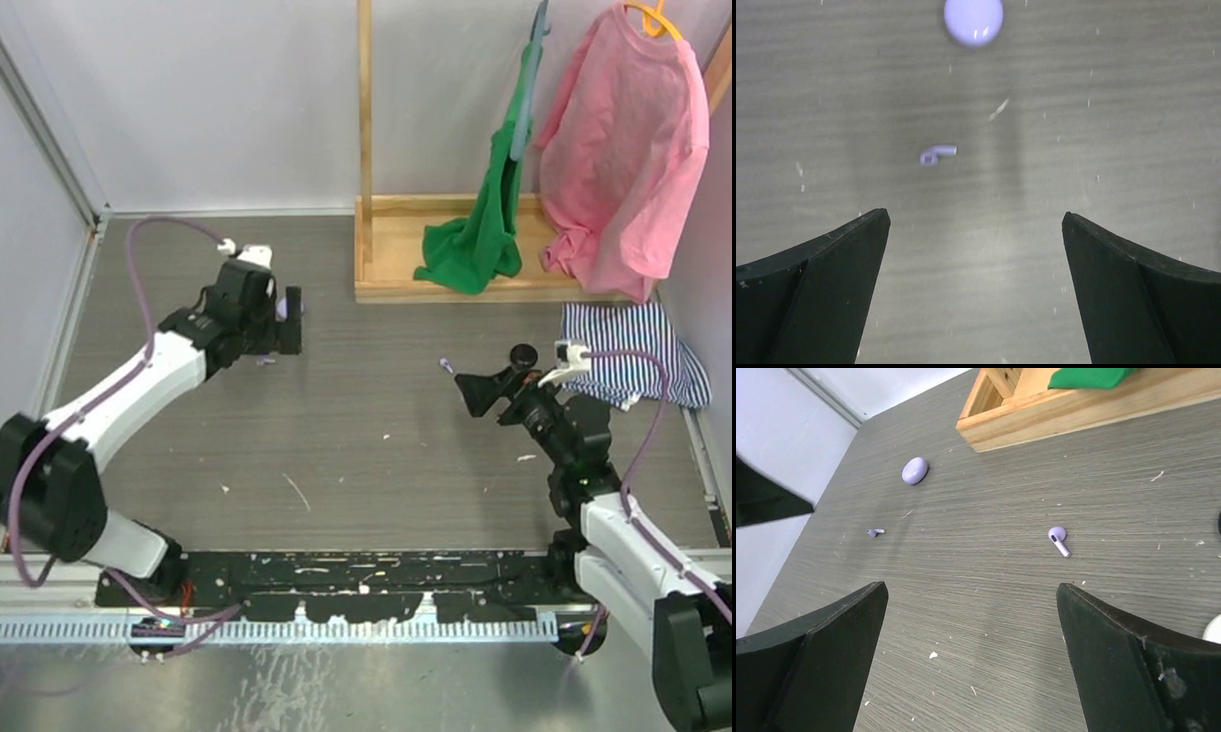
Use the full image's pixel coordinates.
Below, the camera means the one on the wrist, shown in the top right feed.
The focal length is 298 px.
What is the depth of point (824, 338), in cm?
8.8
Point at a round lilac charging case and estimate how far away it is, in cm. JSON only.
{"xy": [973, 16], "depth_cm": 23.7}
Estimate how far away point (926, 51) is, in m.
0.257
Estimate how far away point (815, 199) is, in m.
0.266
